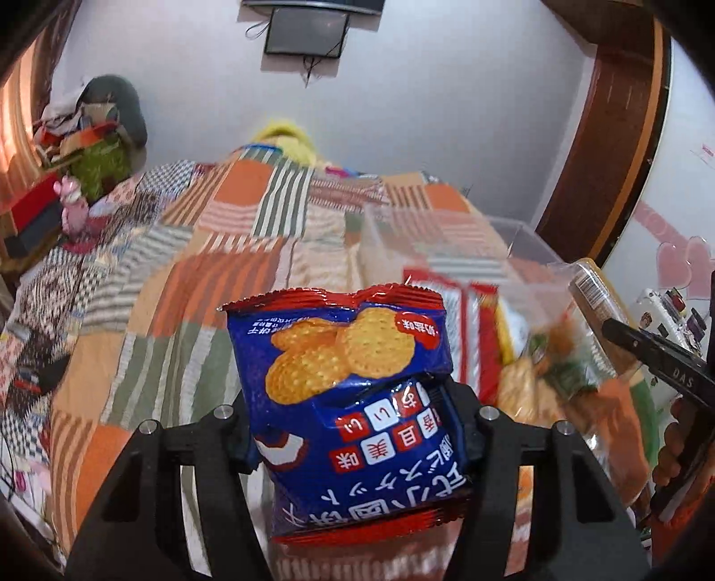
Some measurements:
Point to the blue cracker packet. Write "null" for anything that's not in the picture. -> 354,385
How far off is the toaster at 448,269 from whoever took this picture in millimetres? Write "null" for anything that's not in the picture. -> null
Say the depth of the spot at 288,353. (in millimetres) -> About 75 mm from the camera.
